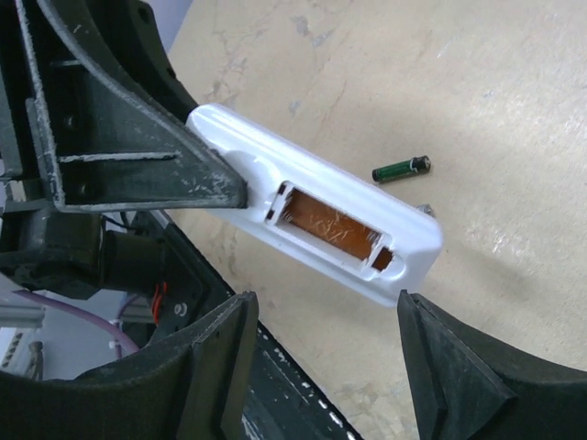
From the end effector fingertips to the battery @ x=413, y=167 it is 154 millimeters.
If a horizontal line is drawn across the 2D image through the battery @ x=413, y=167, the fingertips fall below it.
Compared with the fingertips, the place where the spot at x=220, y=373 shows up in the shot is lower.
